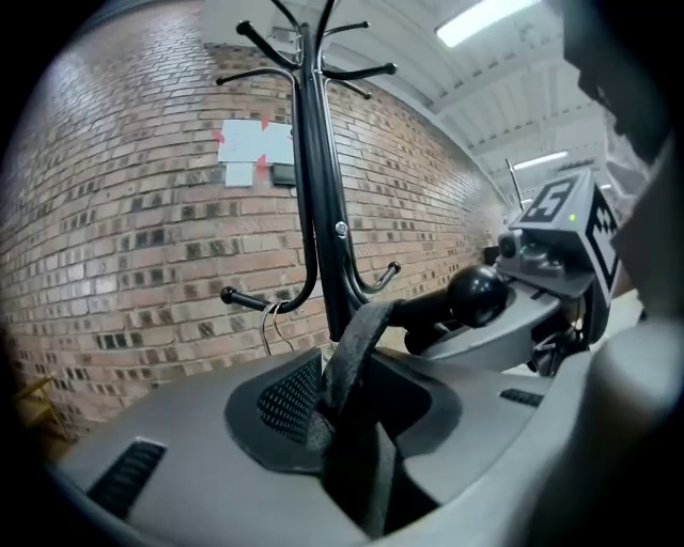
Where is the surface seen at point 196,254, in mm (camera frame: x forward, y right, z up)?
(371, -434, 54)

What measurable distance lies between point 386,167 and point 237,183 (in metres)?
0.73

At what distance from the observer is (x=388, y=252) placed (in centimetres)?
74.6

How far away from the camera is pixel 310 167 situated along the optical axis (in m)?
0.15

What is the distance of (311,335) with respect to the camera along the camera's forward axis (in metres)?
0.54

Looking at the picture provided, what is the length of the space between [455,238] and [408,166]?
0.71m

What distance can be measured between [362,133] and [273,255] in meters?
0.80

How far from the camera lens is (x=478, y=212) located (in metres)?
1.62

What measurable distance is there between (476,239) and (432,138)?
3.785ft

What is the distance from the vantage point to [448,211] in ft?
3.68

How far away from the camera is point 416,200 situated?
0.89 meters

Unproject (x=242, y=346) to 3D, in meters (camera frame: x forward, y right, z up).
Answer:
(0.427, -0.320, -0.230)

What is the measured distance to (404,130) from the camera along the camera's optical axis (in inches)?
35.59

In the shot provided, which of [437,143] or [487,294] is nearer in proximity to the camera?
[487,294]

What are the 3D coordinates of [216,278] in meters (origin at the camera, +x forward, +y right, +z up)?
(0.402, -0.378, -0.015)

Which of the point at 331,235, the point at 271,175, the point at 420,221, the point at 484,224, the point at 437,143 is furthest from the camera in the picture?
the point at 484,224

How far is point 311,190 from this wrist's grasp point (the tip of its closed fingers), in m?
0.15

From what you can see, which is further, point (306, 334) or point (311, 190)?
point (306, 334)

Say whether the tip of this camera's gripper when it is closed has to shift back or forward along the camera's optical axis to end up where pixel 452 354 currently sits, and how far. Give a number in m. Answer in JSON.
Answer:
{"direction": "back", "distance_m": 0.035}

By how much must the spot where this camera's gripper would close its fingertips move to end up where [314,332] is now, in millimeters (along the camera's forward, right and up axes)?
(440, -115, -160)

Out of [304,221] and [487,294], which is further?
[304,221]

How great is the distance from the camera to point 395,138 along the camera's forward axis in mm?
840

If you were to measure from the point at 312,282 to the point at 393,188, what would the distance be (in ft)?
2.74

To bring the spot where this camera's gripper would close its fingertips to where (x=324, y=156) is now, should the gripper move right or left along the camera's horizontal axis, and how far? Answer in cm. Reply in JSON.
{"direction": "left", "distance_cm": 3.0}

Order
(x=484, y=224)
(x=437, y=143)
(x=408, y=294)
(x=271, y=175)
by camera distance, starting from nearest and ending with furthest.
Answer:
1. (x=271, y=175)
2. (x=408, y=294)
3. (x=437, y=143)
4. (x=484, y=224)

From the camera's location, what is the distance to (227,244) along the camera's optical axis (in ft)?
1.37

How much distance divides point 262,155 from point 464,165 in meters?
2.31
